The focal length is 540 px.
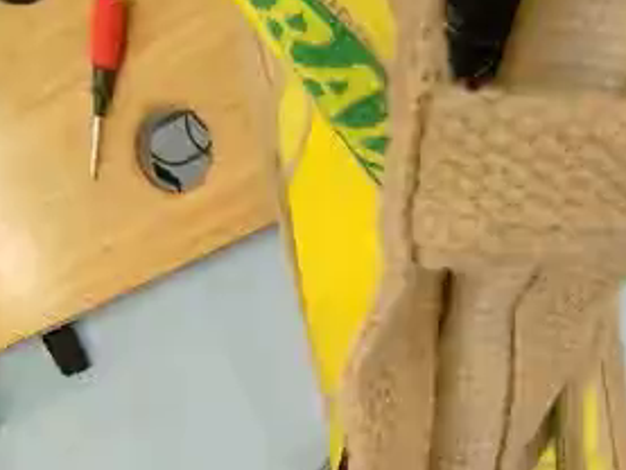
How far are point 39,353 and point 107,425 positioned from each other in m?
0.258

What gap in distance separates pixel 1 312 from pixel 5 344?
0.033 m

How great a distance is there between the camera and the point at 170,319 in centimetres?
140.7

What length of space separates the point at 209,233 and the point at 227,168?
6.4 centimetres

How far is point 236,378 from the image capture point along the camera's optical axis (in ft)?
4.414

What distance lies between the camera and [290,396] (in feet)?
4.253

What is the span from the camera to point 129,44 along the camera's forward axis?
56.8 cm

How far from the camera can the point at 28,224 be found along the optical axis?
24.25 inches

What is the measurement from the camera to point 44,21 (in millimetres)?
599

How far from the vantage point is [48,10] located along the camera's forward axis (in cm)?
59.6

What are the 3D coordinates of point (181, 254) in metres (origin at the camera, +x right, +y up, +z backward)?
(-0.122, -0.021, -0.559)

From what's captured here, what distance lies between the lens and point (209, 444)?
136.9cm

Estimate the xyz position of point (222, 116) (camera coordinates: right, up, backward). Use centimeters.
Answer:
(-7.8, 10.5, -54.0)

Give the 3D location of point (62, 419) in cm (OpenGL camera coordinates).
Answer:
(-64.9, -48.9, -151.5)

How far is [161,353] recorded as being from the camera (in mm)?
1416

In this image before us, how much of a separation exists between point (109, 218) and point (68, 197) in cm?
4.7
